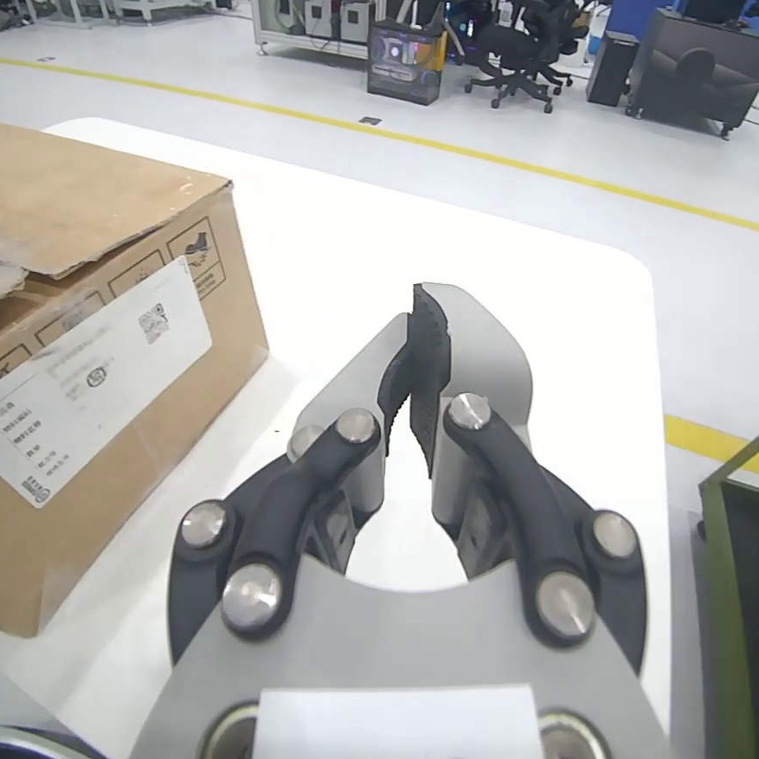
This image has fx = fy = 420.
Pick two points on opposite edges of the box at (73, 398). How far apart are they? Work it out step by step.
True size ≈ 27.3 cm
Endpoints: (73, 140), (73, 586)
Size in the image = 586 − 140 = 446 px
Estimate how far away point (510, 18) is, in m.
3.366
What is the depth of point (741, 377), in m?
1.375
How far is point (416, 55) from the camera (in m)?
2.696
